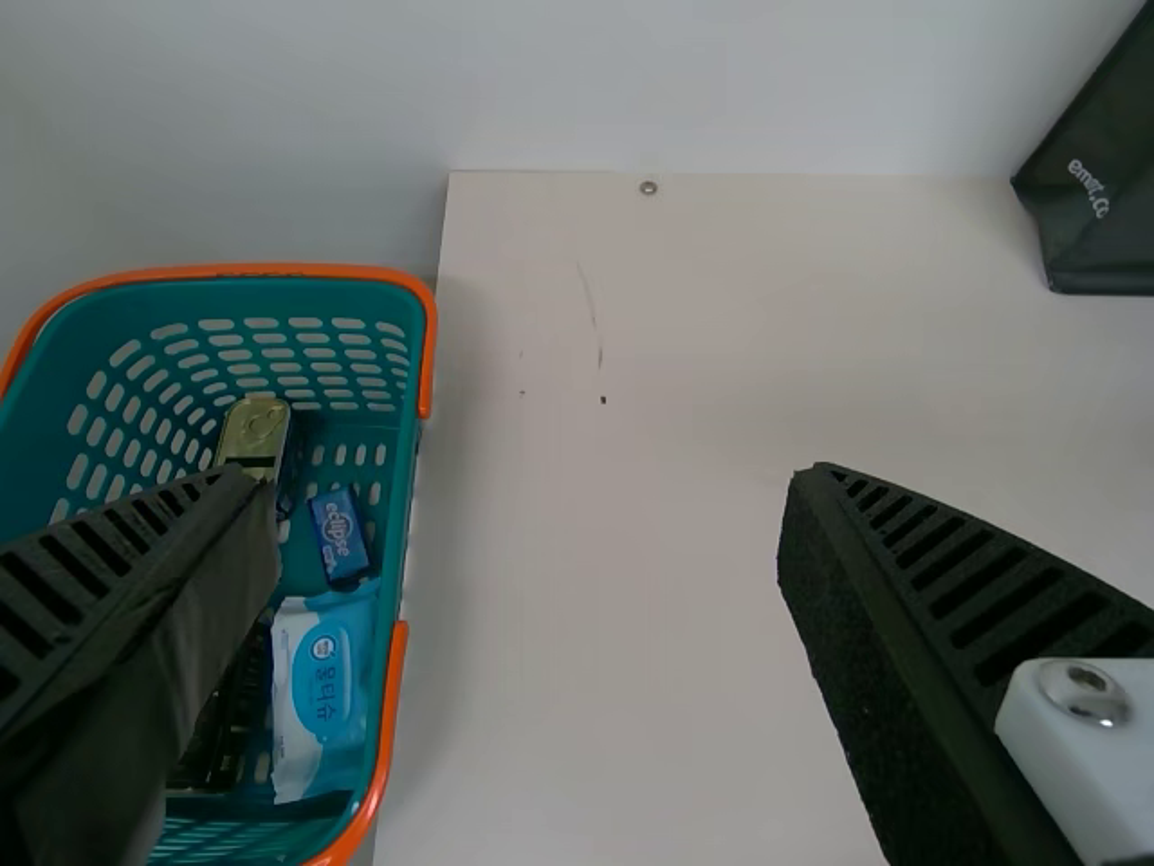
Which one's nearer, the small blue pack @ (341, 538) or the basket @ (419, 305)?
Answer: The basket.
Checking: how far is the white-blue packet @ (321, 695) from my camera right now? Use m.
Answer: 0.485 metres, roughly.
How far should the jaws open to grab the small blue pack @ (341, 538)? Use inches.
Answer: 1.4 inches wide.
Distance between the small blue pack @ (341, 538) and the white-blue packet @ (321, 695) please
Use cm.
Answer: It's about 12.8 centimetres.
